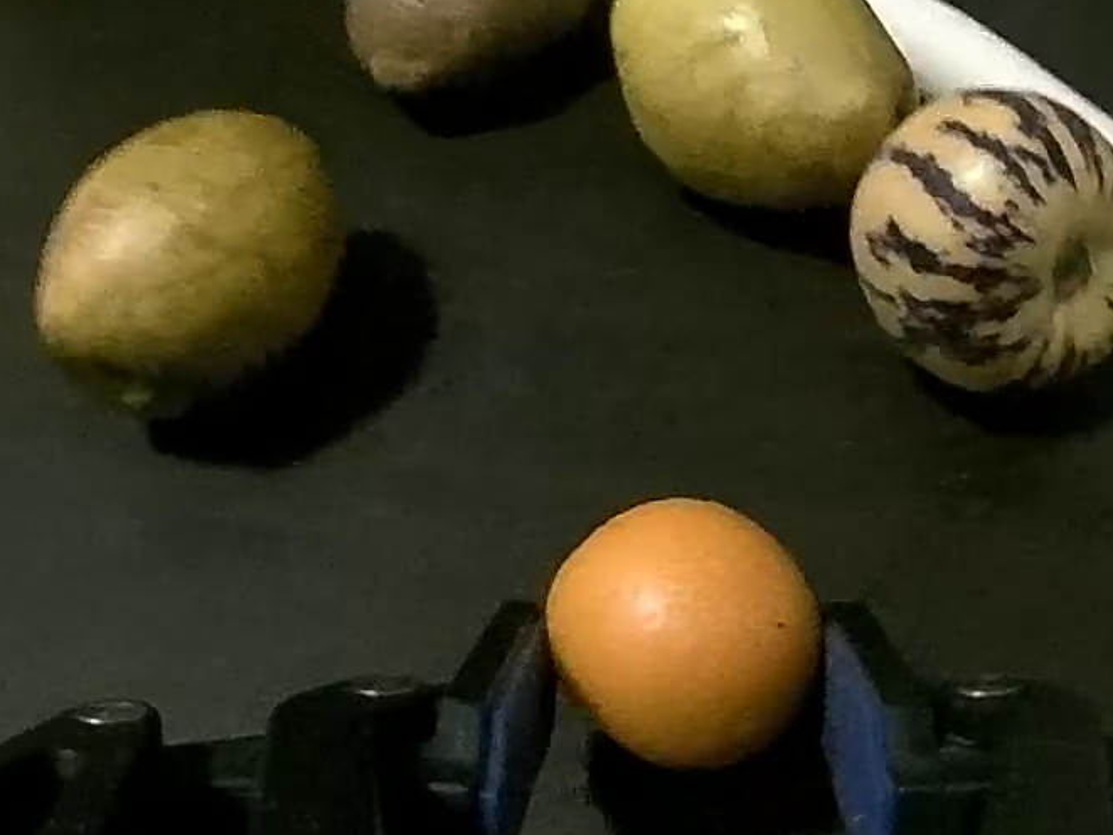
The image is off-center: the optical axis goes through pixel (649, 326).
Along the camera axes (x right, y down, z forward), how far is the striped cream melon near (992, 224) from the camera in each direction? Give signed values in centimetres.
(4.8, -1.7, 19.1)
